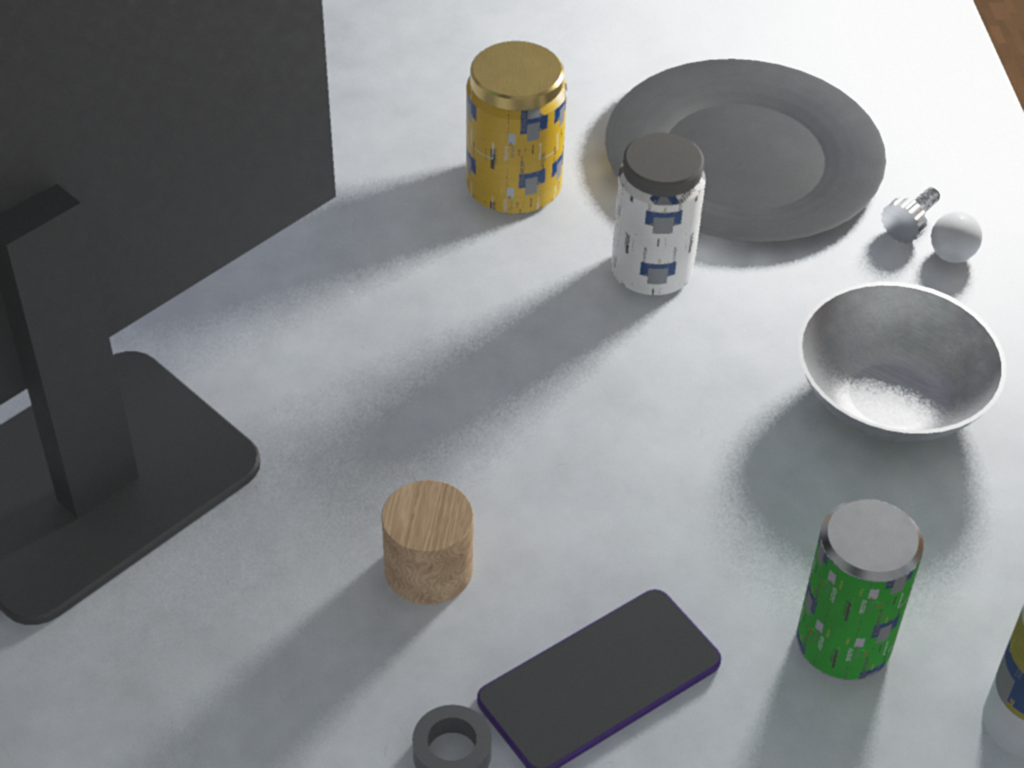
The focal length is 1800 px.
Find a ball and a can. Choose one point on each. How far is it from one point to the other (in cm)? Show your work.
Ball: at (956, 236), depth ≈ 147.1 cm
Can: at (858, 588), depth ≈ 114.3 cm
Gap across the image ≈ 28.9 cm
Depth gap = 147.1 - 114.3 = 32.8 cm
Total distance = √(gap across the image² + depth gap²) = √(28.9² + 32.8²) = 43.7 cm
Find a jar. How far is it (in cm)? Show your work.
Location: (515, 126)
Edges: (516, 41), (516, 213)
Apparent size = 213 - 41 = 172 px
Real size ≈ 14.3 cm
Depth = focal length · real size / apparent size = 1800 · 14.3 / 172 = 149.7 cm
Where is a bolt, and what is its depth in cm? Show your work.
Location: (909, 215)
Edges: (888, 233), (938, 190)
Apparent size = √((938 - 888)² + (233 - 190)²) = 66 px
Real size ≈ 5.8 cm
Depth = focal length · real size / apparent size = 1800 · 5.8 / 66 = 158.2 cm
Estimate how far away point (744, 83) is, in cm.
164.0
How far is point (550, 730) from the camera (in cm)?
118.3
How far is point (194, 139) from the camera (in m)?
1.202
